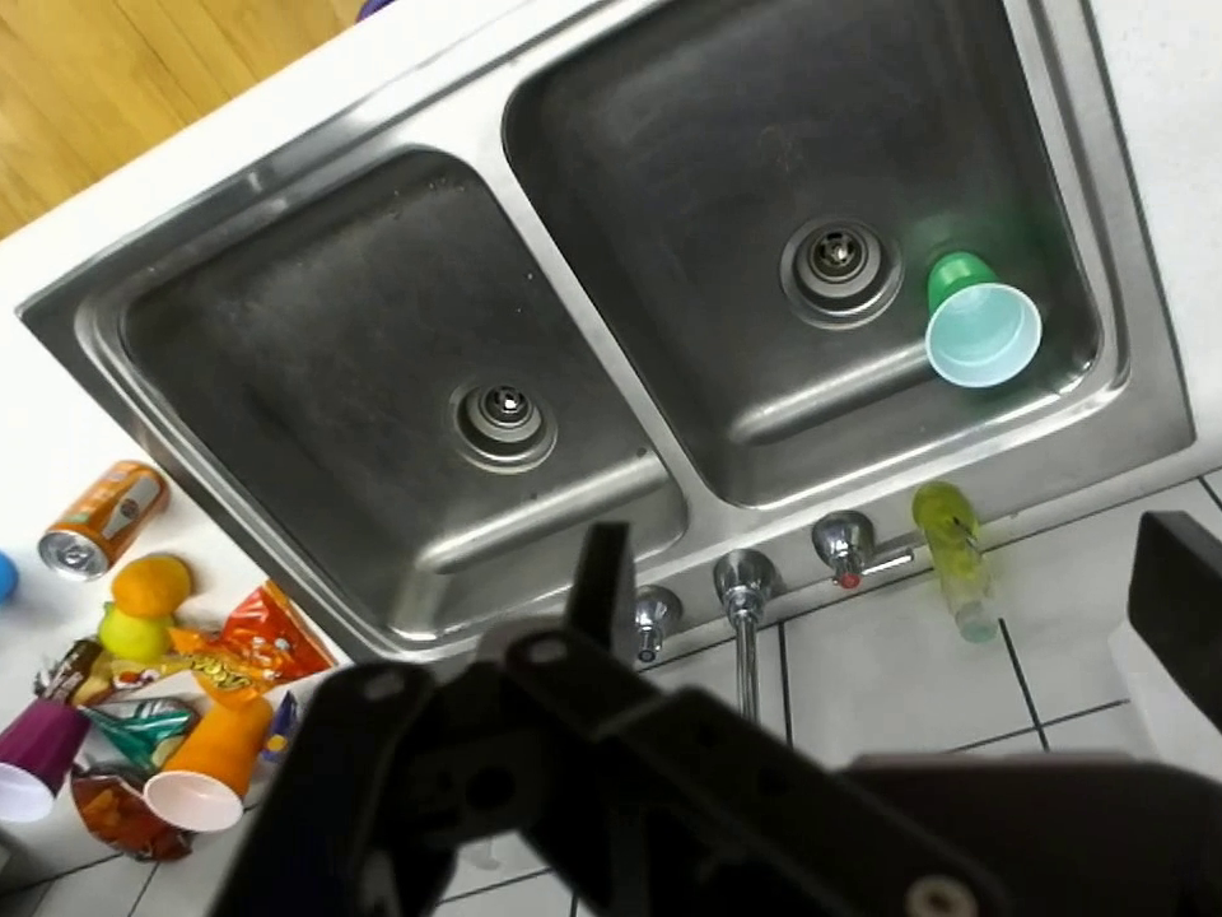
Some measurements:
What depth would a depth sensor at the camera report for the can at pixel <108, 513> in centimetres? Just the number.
79.9
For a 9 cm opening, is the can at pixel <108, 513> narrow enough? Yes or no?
Yes
